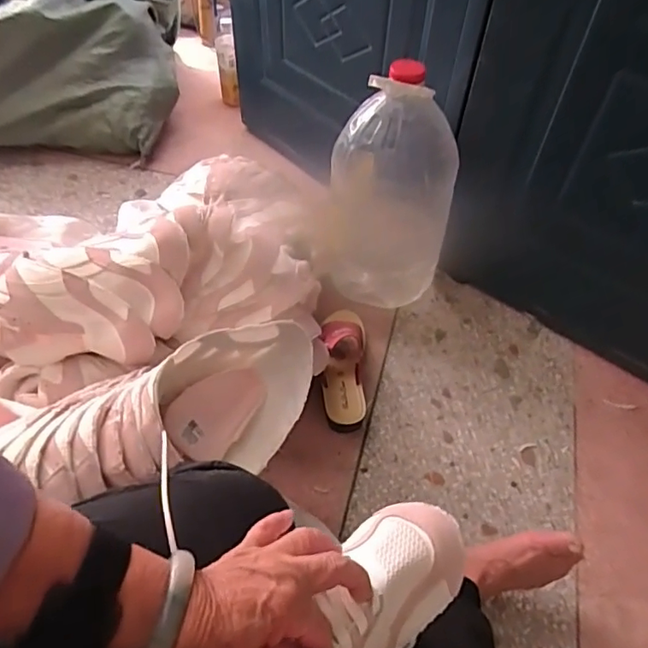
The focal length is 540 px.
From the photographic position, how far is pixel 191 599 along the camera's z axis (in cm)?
28.4

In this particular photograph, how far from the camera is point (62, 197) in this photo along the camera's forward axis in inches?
46.09

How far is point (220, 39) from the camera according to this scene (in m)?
1.314

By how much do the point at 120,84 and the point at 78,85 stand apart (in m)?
0.088

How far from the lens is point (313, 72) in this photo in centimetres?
103.8

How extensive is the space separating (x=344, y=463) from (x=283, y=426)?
0.727 ft

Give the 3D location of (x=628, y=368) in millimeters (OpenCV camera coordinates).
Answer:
(535, 77, 937)

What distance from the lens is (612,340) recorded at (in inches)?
37.36

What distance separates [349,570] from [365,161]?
75.3 cm

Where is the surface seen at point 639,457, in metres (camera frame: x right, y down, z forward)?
(0.488, 0.207, 0.825)

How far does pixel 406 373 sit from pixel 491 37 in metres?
0.517

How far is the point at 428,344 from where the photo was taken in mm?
965

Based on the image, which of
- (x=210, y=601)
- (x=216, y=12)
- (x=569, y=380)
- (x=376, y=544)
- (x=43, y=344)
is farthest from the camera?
(x=216, y=12)

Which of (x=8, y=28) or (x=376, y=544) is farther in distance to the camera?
(x=8, y=28)

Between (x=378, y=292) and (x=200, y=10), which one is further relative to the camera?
(x=200, y=10)

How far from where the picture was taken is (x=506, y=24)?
69.8 cm

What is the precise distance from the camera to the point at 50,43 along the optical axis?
3.725ft

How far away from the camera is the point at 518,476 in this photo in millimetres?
806

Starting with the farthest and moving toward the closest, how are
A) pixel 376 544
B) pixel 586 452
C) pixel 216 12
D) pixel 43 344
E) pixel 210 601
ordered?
pixel 216 12
pixel 586 452
pixel 43 344
pixel 376 544
pixel 210 601

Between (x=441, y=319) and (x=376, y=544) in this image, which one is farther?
(x=441, y=319)

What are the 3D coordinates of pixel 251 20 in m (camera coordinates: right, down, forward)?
(-0.156, -0.655, 1.154)

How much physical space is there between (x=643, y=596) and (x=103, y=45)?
1.416m

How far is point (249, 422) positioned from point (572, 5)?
0.631 metres
